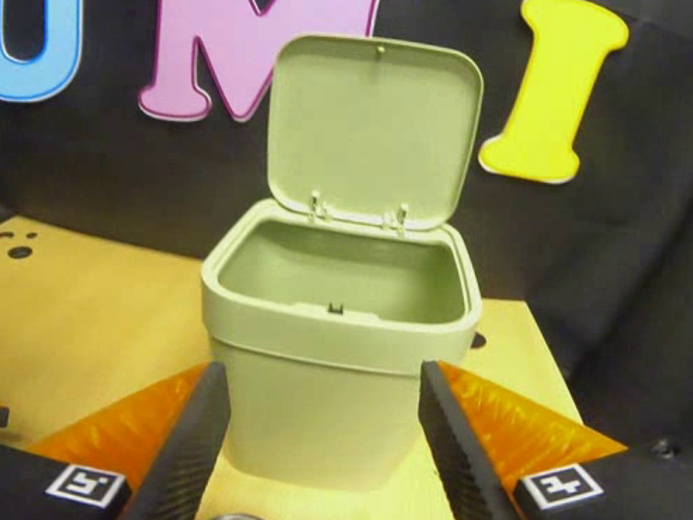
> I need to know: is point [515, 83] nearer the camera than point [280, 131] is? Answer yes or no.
No.
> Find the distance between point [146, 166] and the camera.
Estimated at 65.1 centimeters.
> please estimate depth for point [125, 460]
Maybe 9.1 centimeters.
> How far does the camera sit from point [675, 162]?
Estimated at 54.5 centimeters.
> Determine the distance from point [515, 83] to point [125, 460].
59.0 centimeters
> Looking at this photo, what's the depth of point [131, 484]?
Approximately 8.2 centimeters.
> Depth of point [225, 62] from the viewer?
Depth: 51.9 centimeters.
